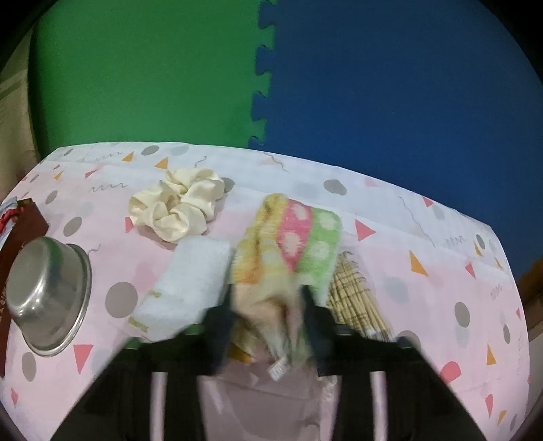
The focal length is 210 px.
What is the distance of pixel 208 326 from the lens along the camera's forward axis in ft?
0.257

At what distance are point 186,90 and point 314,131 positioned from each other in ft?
0.685

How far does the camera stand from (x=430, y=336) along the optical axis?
0.417ft

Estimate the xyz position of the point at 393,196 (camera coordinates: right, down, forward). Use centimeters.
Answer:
(17.8, -5.4, 25.5)

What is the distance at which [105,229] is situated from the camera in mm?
173

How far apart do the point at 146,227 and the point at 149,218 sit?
34 mm

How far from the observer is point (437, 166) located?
9.29 inches

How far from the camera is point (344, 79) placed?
7.94 inches

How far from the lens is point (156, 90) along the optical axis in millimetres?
248

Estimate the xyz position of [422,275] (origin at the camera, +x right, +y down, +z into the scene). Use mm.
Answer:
(162, 44, 172)

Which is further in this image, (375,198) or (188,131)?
(188,131)

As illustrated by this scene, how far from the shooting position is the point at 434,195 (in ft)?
0.883

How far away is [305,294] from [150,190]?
0.160 metres

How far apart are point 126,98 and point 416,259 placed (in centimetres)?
51.2

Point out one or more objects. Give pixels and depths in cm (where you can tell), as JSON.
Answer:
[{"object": "white folded towel", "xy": [190, 282], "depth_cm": 12.3}, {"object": "cream scrunchie", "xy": [176, 204], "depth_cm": 17.5}, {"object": "checked cloth", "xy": [356, 299], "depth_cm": 14.3}, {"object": "steel bowl", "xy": [44, 295]}]

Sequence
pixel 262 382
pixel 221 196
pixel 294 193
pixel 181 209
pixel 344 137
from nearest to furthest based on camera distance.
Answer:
pixel 262 382 → pixel 181 209 → pixel 221 196 → pixel 294 193 → pixel 344 137

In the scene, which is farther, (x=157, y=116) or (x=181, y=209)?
(x=157, y=116)

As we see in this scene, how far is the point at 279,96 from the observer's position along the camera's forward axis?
9.58 inches
